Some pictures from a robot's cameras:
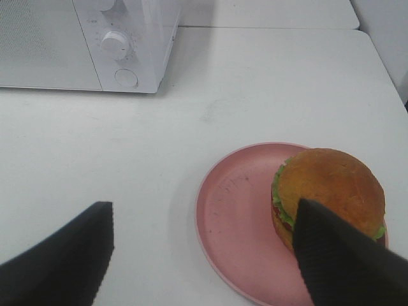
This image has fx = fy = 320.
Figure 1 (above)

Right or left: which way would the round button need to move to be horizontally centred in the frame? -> right
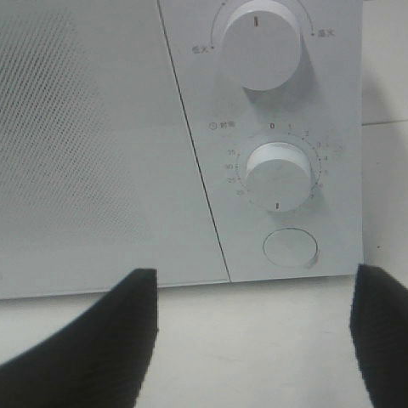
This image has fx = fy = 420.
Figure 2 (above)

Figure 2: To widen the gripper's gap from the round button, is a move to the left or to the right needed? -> left
